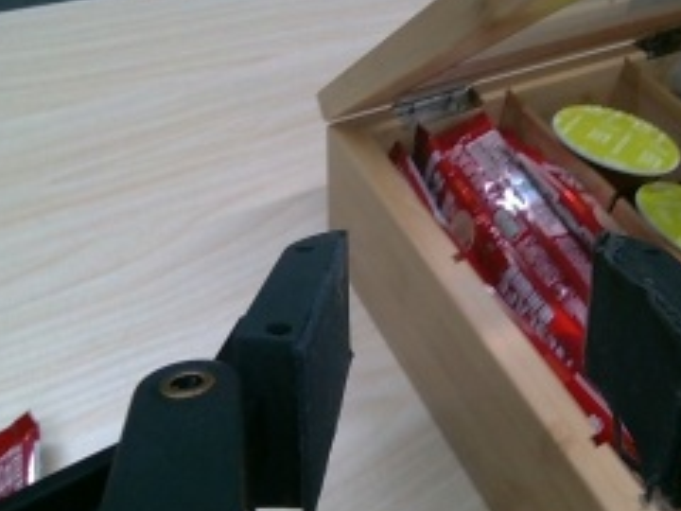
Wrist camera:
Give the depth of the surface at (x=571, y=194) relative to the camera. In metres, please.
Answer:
Around 0.215 metres
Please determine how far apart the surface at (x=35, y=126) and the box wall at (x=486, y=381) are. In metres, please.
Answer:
Around 0.292 metres
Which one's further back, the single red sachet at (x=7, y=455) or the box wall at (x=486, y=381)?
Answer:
The single red sachet
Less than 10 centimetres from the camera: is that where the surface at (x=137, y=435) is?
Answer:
Yes
